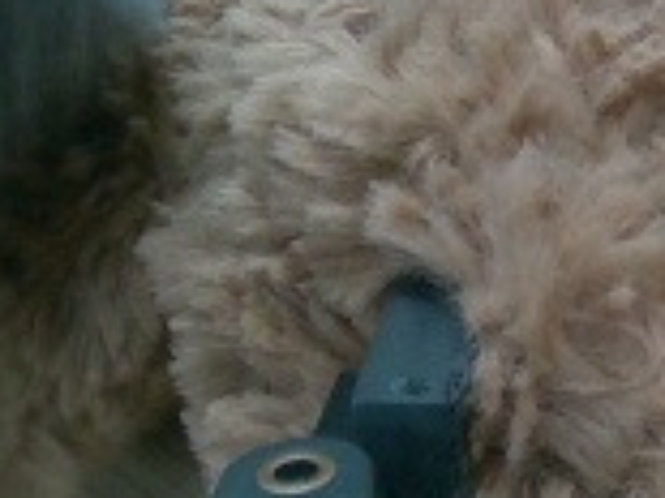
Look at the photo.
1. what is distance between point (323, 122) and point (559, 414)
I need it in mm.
35 millimetres
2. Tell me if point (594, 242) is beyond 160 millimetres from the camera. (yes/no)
no
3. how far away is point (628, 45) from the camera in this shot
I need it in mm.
83 millimetres
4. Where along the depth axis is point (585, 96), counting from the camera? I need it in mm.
83 millimetres
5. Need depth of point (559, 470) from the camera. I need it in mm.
74 millimetres
